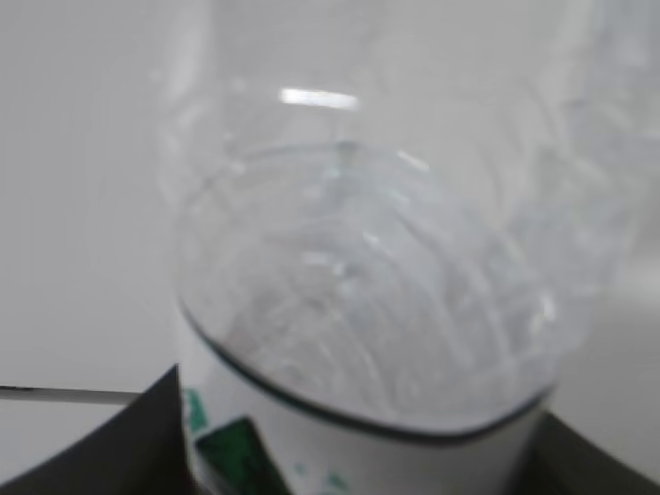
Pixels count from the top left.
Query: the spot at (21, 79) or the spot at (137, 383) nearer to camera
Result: spot at (21, 79)
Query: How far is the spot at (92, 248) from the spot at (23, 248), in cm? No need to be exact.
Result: 4
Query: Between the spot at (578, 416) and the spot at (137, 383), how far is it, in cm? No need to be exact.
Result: 25
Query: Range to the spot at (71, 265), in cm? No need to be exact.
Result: 30
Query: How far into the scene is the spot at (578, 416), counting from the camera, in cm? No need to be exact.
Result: 21
